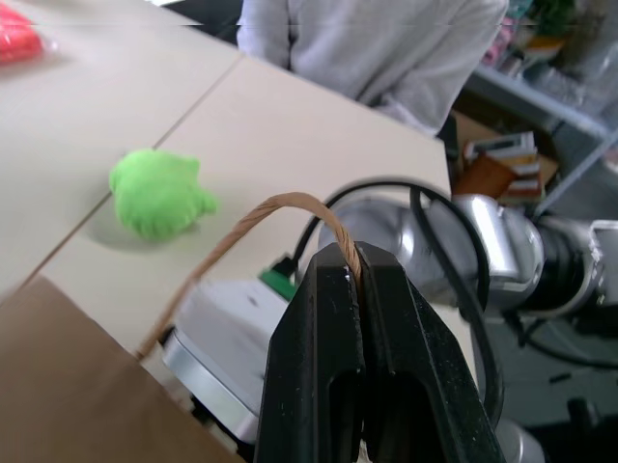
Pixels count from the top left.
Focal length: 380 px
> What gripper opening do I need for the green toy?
~7.4 centimeters
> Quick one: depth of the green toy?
~30.9 centimeters
